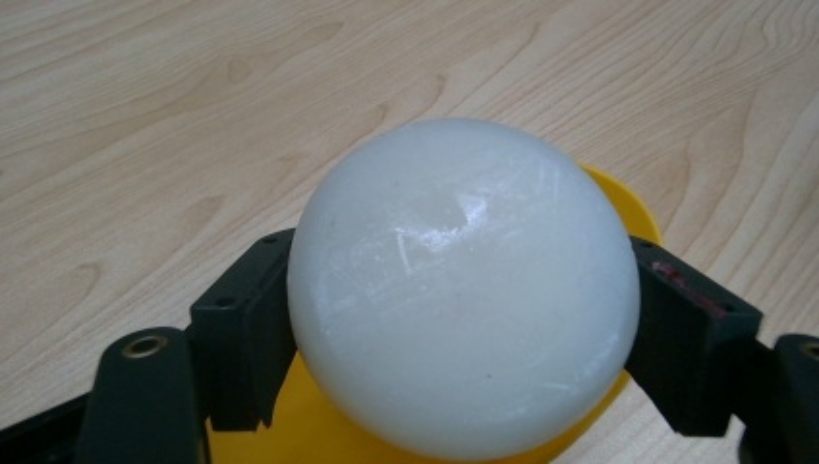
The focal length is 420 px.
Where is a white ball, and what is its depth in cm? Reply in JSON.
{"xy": [464, 292], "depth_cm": 7.0}
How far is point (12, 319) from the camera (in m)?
0.149
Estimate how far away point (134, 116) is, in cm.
18.7
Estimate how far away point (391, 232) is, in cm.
7.2
